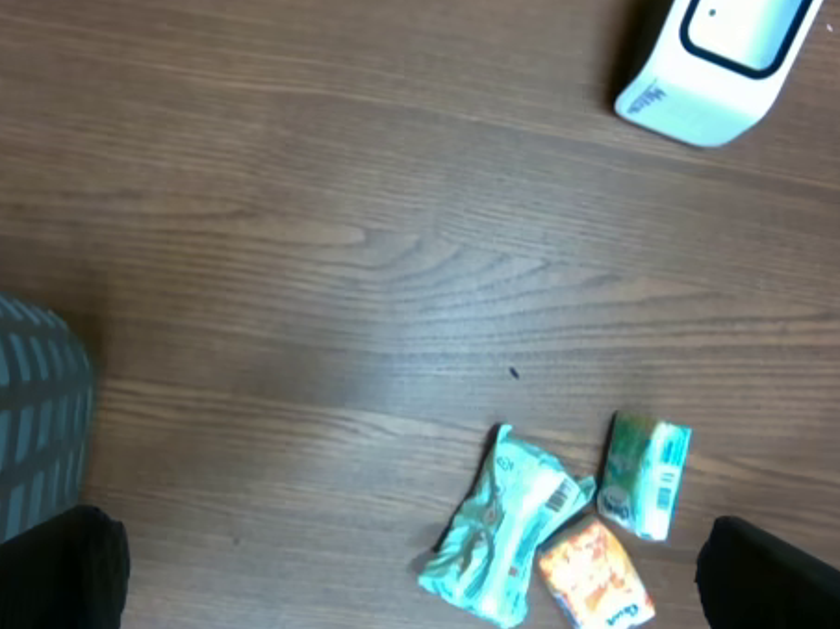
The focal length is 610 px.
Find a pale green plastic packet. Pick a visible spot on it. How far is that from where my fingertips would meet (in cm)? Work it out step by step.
Where the fingertips would meet: at (400, 543), depth ~ 9.5 cm
Pale green plastic packet: at (525, 498), depth ~ 39.6 cm
Ahead = object depth - fingertip depth = 39.6 - 9.5 = 30.1 cm
Right of the fingertips ~ 7.9 cm
Down from the fingertips ~ 7.7 cm
Straight-line distance = sqrt(ahead**2 + right**2 + down**2) = sqrt(30.1**2 + 7.9**2 + 7.7**2) = 32.1 cm
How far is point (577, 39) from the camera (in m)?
0.433
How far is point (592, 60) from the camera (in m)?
0.435
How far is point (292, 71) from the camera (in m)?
0.407
